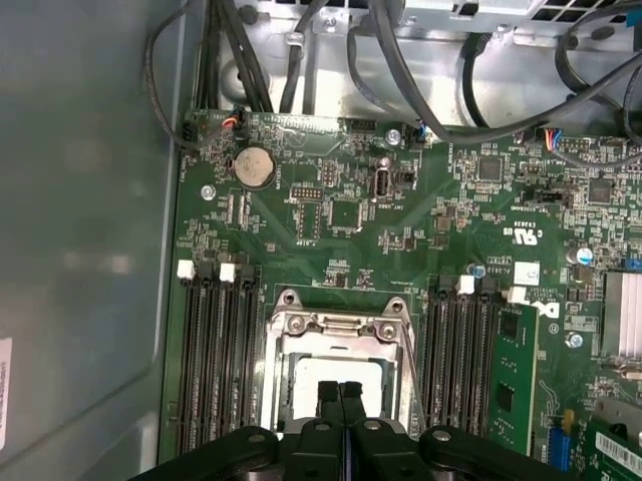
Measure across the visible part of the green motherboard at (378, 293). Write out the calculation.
True span ≈ 22.6 cm
Edges: (171, 285), (605, 303)
Apparent span = √((605 − 171)² + (303 − 285)²) = 434 px
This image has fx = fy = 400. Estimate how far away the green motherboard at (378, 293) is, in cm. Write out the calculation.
Distance from the camera = focal length × true span / apparent span = 400 × 22.6 / 434 = 20.8 cm
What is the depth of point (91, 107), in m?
0.131
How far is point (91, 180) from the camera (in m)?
0.136
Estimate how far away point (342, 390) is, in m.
0.147
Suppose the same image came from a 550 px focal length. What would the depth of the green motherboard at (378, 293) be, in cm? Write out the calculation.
Distance from the camera = focal length × true span / apparent span = 550 × 22.6 / 434 = 28.6 cm
